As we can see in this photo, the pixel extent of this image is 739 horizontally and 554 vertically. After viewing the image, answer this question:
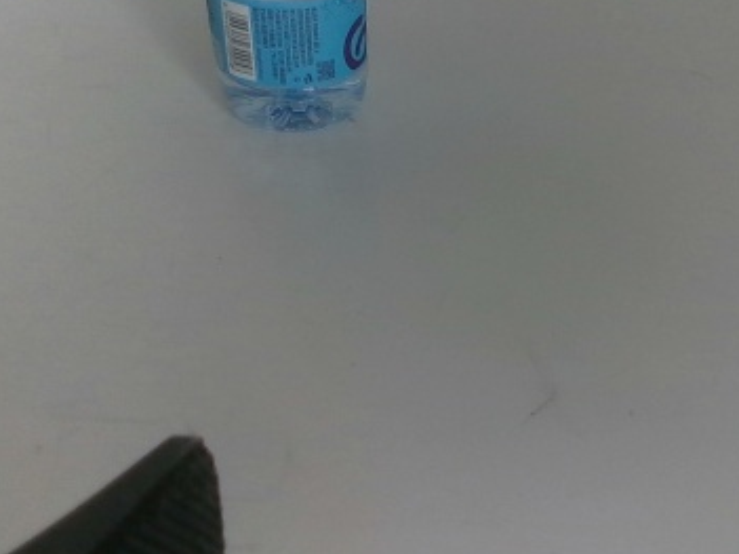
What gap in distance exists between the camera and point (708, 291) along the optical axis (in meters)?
0.34

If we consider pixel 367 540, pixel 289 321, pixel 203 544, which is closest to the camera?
pixel 203 544

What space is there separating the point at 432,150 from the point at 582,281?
4.10 inches

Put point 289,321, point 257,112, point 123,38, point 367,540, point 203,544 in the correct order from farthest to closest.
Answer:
point 123,38 > point 257,112 > point 289,321 > point 367,540 > point 203,544

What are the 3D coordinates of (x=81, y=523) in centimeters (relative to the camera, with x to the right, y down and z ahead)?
(-2.7, 2.4, 9.5)

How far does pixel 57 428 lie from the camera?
29.2 centimetres

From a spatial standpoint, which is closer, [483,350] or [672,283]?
[483,350]

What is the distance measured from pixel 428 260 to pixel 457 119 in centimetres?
10.8

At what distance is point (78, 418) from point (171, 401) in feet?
0.09

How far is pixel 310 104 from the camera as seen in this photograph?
0.41 m

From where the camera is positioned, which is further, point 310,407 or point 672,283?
point 672,283

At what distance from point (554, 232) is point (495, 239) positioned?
0.079ft

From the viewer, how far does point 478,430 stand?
0.947 feet

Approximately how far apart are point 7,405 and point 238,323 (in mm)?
74

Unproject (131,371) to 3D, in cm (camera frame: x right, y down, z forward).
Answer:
(-7.5, 3.0, 31.0)

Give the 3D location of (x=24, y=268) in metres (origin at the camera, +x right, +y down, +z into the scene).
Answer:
(-0.122, -0.003, 0.351)

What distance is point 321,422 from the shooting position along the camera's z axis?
0.959 ft

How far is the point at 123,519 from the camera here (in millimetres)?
95

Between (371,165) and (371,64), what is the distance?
0.309 feet

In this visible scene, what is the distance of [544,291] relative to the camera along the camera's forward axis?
13.42 inches

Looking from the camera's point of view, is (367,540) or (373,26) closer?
(367,540)

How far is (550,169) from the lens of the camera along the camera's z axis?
405 millimetres

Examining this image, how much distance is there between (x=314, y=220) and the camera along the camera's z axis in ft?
1.23
